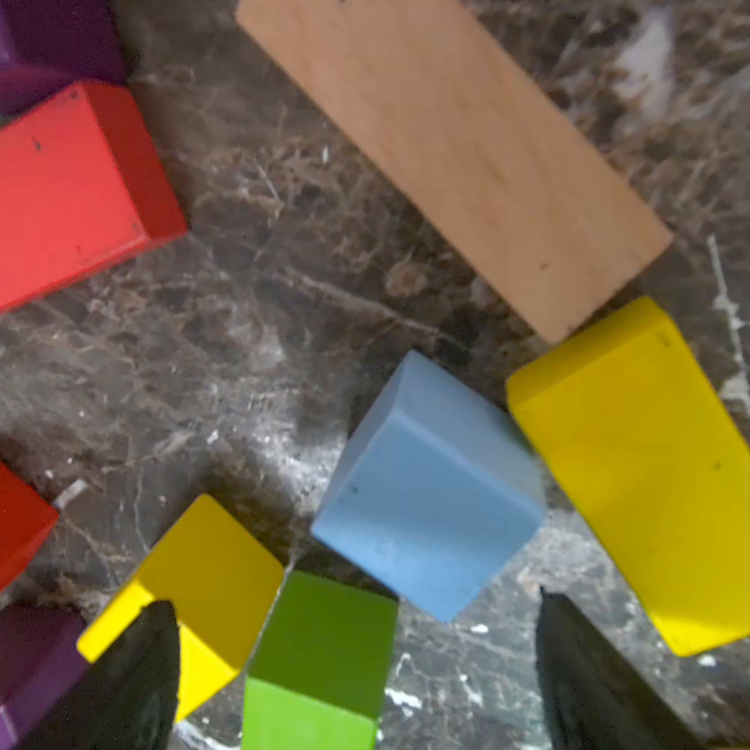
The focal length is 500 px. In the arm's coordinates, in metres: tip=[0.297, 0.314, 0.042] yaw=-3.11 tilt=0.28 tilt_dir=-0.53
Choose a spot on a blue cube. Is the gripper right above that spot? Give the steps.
Blue cube: at (428, 491)
Spot straight below the gripper: (389, 519)
Offset right in the picture ≈ 0.011 m
Offset up in the picture ≈ 0.030 m
Picture right, in the arm's axes = (cos(yaw), sin(yaw)) = (cos(-3.11), sin(-3.11)) = (-1.000, -0.032)
Picture up, in the arm's axes = (-sin(yaw), cos(yaw)) = (0.032, -1.000)
Move = offset right × picture right + offset up × picture up = 0.011 × (-1.000, -0.032) + 0.030 × (0.032, -1.000) = (-0.010, -0.030) m
Goal = tip + move = (0.297, 0.314) + (-0.010, -0.030) = (0.287, 0.284) m
Length of the move = √((-0.010)² + (-0.030)²) = 0.032 m
Lined up (within 0.02 m)? 0.032 ≥ 0.02, so no
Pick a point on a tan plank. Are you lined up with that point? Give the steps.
Tan plank: at (451, 111)
Spot straight below the gripper: (389, 519)
Offset right in the picture ≈ 0.011 m
Offset up in the picture ≈ 0.085 m
Picture right, in the arm's axes = (cos(yaw), sin(yaw)) = (cos(-3.11), sin(-3.11)) = (-1.000, -0.032)
Picture up, in the arm's axes = (-sin(yaw), cos(yaw)) = (0.032, -1.000)
Move = offset right × picture right + offset up × picture up = 0.011 × (-1.000, -0.032) + 0.085 × (0.032, -1.000) = (-0.008, -0.085) m
Goal = tip + move = (0.297, 0.314) + (-0.008, -0.085) = (0.289, 0.229) m
Length of the move = √((-0.008)² + (-0.085)²) = 0.085 m
Lined up (within 0.02 m)? 0.085 ≥ 0.02, so no
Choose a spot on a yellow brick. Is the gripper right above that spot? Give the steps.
Yellow brick: at (666, 474)
Spot straight below the gripper: (389, 519)
Offset right in the picture ≈ 0.052 m
Offset up in the picture ≈ 0.029 m
Picture right, in the arm's axes = (cos(yaw), sin(yaw)) = (cos(-3.11), sin(-3.11)) = (-1.000, -0.032)
Picture up, in the arm's axes = (-sin(yaw), cos(yaw)) = (0.032, -1.000)
Move = offset right × picture right + offset up × picture up = 0.052 × (-1.000, -0.032) + 0.029 × (0.032, -1.000) = (-0.051, -0.031) m
Goal = tip + move = (0.297, 0.314) + (-0.051, -0.031) = (0.246, 0.283) m
Length of the move = √((-0.051)² + (-0.031)²) = 0.060 m
Lined up (within 0.02 m)? 0.060 ≥ 0.02, so no
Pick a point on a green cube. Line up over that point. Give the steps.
Green cube: at (317, 668)
Spot straight below the gripper: (389, 519)
Offset right in the picture ≈ -0.011 m
Offset up in the picture ≈ -0.021 m
Picture right, in the arm's axes = (cos(yaw), sin(yaw)) = (cos(-3.11), sin(-3.11)) = (-1.000, -0.032)
Picture up, in the arm's axes = (-sin(yaw), cos(yaw)) = (0.032, -1.000)
Move = offset right × picture right + offset up × picture up = -0.011 × (-1.000, -0.032) + (-0.021) × (0.032, -1.000) = (0.010, 0.021) m
Goal = tip + move = (0.297, 0.314) + (0.010, 0.021) = (0.307, 0.335) m
Length of the move = √(0.010² + 0.021²) = 0.023 m
Lined up before moving (within 0.02 m)? 0.023 ≥ 0.02, so no
